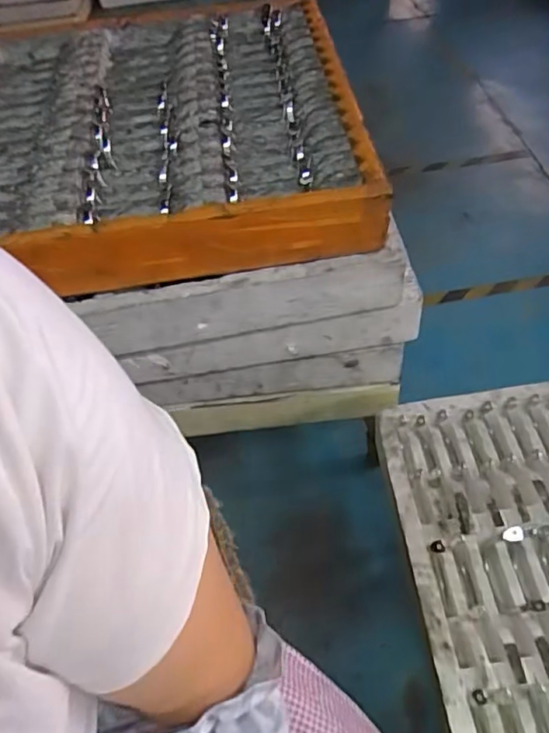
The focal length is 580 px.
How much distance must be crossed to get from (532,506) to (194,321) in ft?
1.646

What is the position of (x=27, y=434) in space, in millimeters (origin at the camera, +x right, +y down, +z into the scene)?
(-71, 18, 175)

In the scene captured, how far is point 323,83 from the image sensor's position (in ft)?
2.467

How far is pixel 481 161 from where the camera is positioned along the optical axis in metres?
2.264

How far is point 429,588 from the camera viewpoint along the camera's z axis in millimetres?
706

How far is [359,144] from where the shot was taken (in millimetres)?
666

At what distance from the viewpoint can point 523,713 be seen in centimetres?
64.4

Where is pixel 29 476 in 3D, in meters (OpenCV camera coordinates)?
(-0.072, 0.031, 0.178)

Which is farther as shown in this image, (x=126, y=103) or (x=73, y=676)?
(x=126, y=103)

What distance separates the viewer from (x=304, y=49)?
820 mm

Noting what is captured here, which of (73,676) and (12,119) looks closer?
(73,676)

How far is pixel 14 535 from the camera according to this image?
0.596 feet

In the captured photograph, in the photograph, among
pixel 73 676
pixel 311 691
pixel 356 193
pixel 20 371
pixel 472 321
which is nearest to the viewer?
pixel 20 371

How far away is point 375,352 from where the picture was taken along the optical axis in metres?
0.820

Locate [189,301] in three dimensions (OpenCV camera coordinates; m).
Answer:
(-0.095, -0.079, 0.664)

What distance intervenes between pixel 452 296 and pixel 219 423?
1128mm

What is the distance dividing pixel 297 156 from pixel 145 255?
0.747 ft

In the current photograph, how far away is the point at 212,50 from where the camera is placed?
86.5 centimetres

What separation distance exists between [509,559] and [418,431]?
0.703ft

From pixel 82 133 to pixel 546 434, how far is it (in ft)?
2.563

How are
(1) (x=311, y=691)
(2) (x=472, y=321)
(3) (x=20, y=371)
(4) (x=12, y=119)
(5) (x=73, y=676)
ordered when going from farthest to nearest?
(2) (x=472, y=321) > (4) (x=12, y=119) > (1) (x=311, y=691) > (5) (x=73, y=676) > (3) (x=20, y=371)

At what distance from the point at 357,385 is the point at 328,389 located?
46 mm

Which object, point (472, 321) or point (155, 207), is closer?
point (155, 207)
